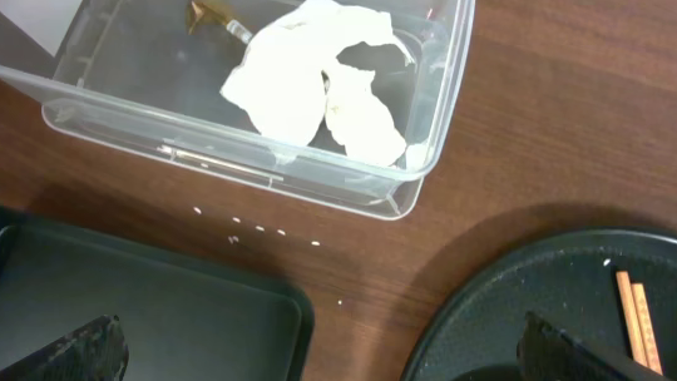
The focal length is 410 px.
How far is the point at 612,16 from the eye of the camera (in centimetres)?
40.1

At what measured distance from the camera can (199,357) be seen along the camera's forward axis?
299 millimetres

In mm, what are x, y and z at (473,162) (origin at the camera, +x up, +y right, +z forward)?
(24, 116, 354)

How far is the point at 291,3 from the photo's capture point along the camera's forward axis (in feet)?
1.257

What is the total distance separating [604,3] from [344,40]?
0.893ft

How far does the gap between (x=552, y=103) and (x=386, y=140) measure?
0.170m

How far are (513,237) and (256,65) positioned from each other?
0.817 ft

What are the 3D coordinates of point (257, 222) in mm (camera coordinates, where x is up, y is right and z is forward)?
(-26, -66, 329)

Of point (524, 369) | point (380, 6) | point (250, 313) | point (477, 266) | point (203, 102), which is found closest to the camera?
point (524, 369)

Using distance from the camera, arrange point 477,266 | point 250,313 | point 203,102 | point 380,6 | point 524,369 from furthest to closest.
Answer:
point 380,6
point 203,102
point 477,266
point 250,313
point 524,369

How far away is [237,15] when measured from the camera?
37.7cm

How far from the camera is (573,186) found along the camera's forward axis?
0.353 metres

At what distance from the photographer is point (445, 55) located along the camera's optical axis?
0.942 feet

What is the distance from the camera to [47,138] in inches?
13.31

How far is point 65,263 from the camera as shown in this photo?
31.0cm

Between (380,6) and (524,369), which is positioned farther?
(380,6)

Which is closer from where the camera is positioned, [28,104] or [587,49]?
[28,104]

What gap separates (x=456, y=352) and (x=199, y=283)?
0.668 ft

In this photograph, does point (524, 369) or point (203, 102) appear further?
point (203, 102)

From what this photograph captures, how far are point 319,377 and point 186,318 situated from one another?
0.110 m

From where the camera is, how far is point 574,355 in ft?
0.249

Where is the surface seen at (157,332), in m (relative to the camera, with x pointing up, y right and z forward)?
(-0.108, -0.137, 0.302)

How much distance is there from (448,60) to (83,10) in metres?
0.319
